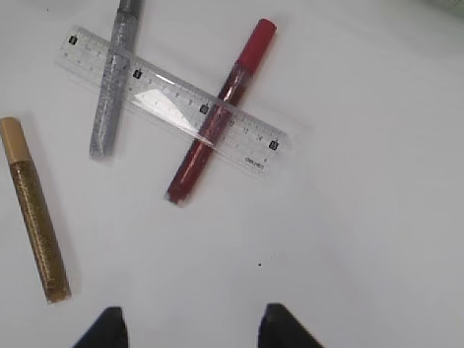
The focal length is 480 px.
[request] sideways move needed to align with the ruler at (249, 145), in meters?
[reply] Around 0.041 m right.
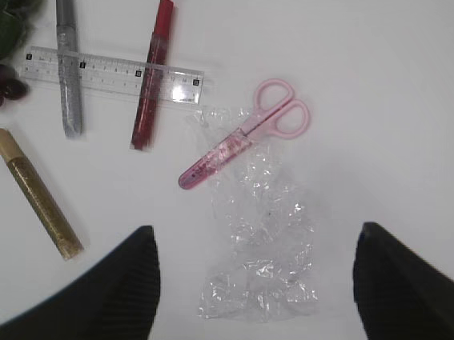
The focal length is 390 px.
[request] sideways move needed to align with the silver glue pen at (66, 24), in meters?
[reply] Around 0.158 m left.
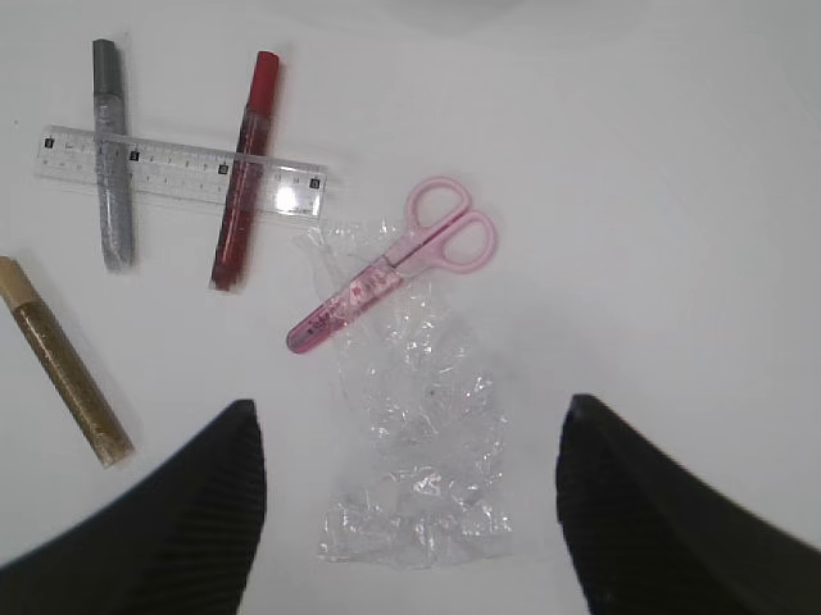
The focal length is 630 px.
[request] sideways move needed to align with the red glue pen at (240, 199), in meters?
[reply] Around 0.083 m left.
